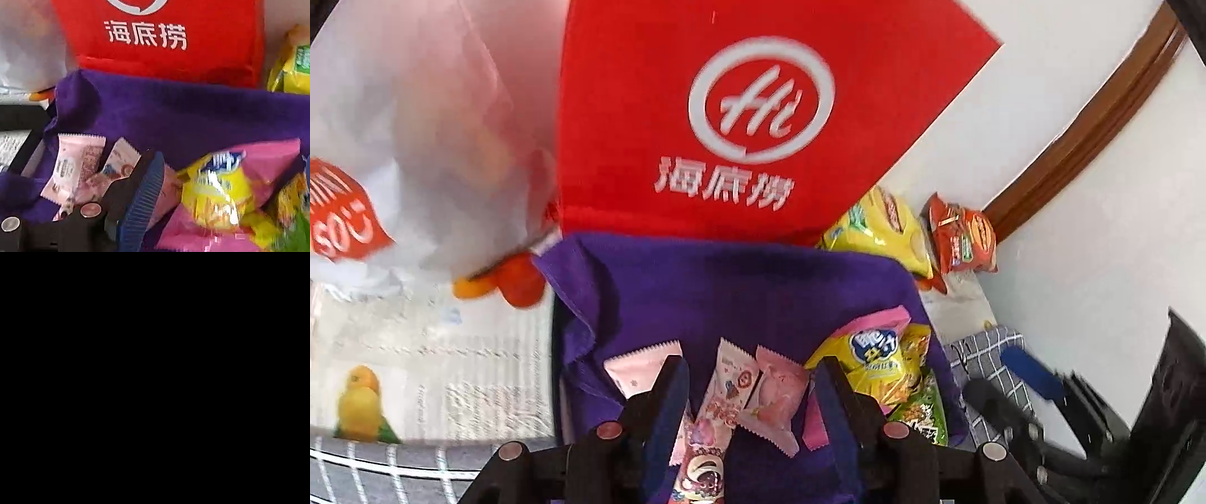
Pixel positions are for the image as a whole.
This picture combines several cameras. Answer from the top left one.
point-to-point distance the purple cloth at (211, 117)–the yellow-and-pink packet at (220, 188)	4.9 inches
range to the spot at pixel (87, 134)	12.8 inches
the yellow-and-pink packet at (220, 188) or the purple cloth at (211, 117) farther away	the purple cloth
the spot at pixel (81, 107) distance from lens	13.1 inches
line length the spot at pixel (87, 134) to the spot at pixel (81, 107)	1.3 inches
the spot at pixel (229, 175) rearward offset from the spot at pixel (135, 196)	3.5 inches
